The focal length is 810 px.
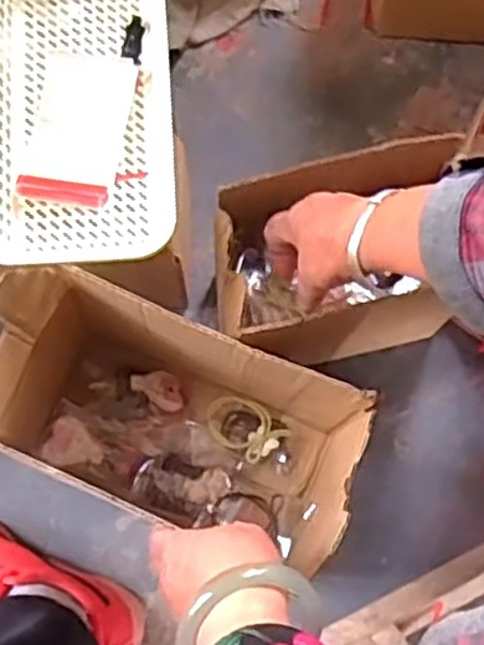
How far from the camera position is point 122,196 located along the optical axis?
1.890 ft

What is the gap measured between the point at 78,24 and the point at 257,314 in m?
0.26

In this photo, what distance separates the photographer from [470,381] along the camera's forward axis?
0.74 meters

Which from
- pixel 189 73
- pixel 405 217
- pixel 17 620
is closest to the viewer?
pixel 405 217

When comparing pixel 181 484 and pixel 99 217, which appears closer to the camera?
pixel 99 217

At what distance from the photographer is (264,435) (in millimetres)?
697

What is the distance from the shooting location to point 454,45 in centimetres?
82.8

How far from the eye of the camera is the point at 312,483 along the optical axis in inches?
27.81

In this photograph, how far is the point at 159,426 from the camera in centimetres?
70.3

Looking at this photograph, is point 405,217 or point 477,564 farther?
point 477,564

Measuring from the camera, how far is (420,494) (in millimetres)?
725

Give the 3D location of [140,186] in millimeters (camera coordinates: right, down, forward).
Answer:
(-72, -97, 578)

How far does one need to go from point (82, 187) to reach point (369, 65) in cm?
39.7

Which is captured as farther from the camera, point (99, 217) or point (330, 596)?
point (330, 596)

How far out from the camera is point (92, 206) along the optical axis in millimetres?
566

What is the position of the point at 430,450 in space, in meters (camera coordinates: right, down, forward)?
(0.168, 0.115, 0.731)

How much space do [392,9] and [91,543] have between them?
1.894 feet

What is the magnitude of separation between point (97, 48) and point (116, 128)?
2.63 inches

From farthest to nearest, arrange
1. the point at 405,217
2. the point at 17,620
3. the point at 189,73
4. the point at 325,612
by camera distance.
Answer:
1. the point at 189,73
2. the point at 325,612
3. the point at 17,620
4. the point at 405,217

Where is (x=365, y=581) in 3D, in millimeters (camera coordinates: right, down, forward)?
(106, 222, 701)

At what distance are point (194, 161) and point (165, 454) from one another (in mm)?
288

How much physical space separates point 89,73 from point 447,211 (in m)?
0.31

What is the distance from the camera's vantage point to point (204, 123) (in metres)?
0.81
